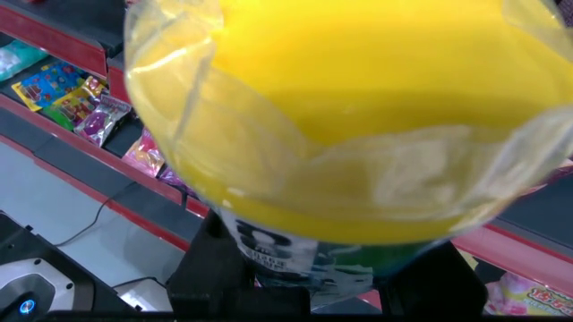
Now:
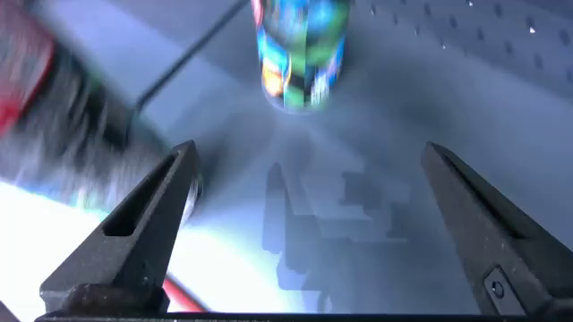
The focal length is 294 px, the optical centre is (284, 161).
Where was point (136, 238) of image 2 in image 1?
on the gripper
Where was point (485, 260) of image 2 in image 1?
on the gripper
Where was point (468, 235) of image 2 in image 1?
on the gripper
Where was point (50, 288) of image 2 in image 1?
on the gripper
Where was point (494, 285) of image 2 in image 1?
on the gripper
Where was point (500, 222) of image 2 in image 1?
on the gripper
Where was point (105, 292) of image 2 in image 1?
on the gripper
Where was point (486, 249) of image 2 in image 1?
on the gripper
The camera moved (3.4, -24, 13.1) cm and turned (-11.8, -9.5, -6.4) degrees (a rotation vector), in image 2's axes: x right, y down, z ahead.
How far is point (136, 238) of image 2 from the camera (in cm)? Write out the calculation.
Match in image 1: it moves with the camera, so can't triangulate
Depth ~ 7.3 cm
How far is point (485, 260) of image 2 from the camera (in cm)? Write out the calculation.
Match in image 1: it moves with the camera, so can't triangulate
Depth ~ 8.2 cm
